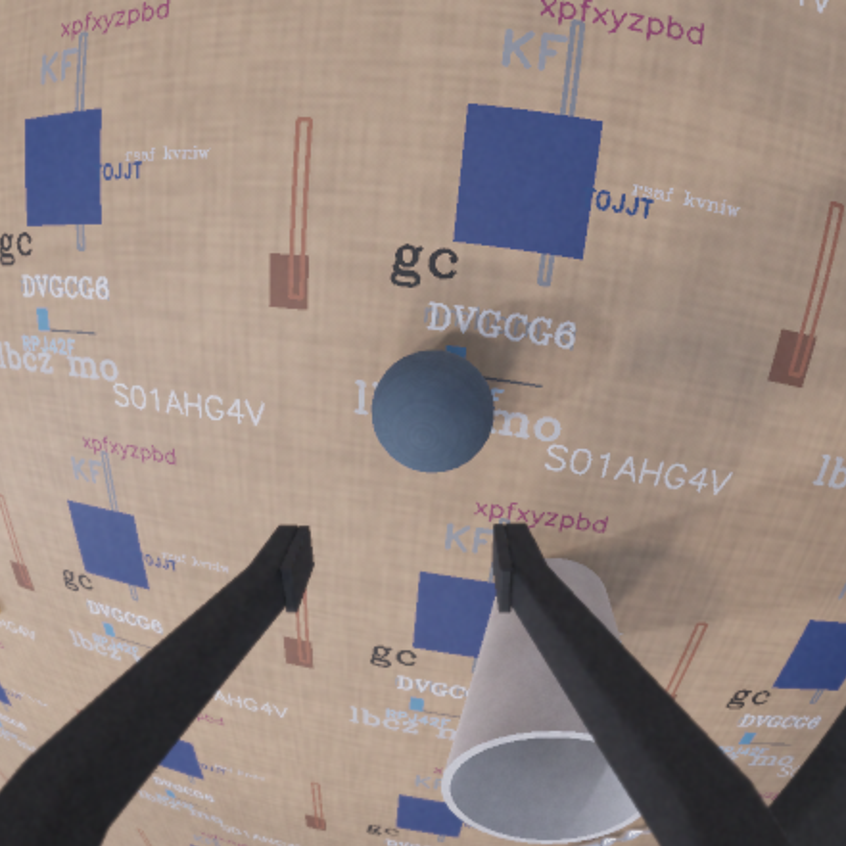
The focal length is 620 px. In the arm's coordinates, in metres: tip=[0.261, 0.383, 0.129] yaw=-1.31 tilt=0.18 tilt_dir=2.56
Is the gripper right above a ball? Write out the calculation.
Ball: at (432, 411)
Where the gripper would land: (445, 414)
Error right in the image ≈ -0.004 m
Error up in the image ≈ 0.001 m
Image right, in the arm's axes = (cos(yaw), sin(yaw)) = (cos(-1.31), sin(-1.31)) = (0.258, -0.966)
Image up, in the arm's axes = (-sin(yaw), cos(yaw)) = (0.966, 0.258)
Move = error right × image right + error up × image up = -0.004 × (0.258, -0.966) + 0.001 × (0.966, 0.258) = (0.000, 0.004) m
Goal = tip + move = (0.261, 0.383) + (0.000, 0.004) = (0.261, 0.387) m
Distance to move = √(0.000² + 0.004²) = 0.004 m
Lined up (within 0.02 m)? 0.004 < 0.02, so yes
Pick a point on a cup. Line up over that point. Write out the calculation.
Cup: at (532, 772)
Where the gripper would land: (445, 414)
Error right in the image ≈ 0.039 m
Error up in the image ≈ -0.138 m
Image right, in the arm's axes = (cos(yaw), sin(yaw)) = (cos(-1.31), sin(-1.31)) = (0.258, -0.966)
Image up, in the arm's axes = (-sin(yaw), cos(yaw)) = (0.966, 0.258)
Move = error right × image right + error up × image up = 0.039 × (0.258, -0.966) + (-0.138) × (0.966, 0.258) = (-0.123, -0.073) m
Goal = tip + move = (0.261, 0.383) + (-0.123, -0.073) = (0.138, 0.310) m
Distance to move = √((-0.123)² + (-0.073)²) = 0.143 m
Lined up before moving (within 0.02 m)? 0.143 ≥ 0.02, so no
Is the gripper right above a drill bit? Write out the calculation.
Drill bit: at (601, 843)
Where the gripper would land: (445, 414)
Error right in the image ≈ 0.102 m
Error up in the image ≈ -0.327 m
Image right, in the arm's axes = (cos(yaw), sin(yaw)) = (cos(-1.31), sin(-1.31)) = (0.258, -0.966)
Image up, in the arm's axes = (-sin(yaw), cos(yaw)) = (0.966, 0.258)
Move = error right × image right + error up × image up = 0.102 × (0.258, -0.966) + (-0.327) × (0.966, 0.258) = (-0.290, -0.183) m
Goal = tip + move = (0.261, 0.383) + (-0.290, -0.183) = (-0.029, 0.200) m
Distance to move = √((-0.290)² + (-0.183)²) = 0.343 m
Lined up (within 0.02 m)? 0.343 ≥ 0.02, so no
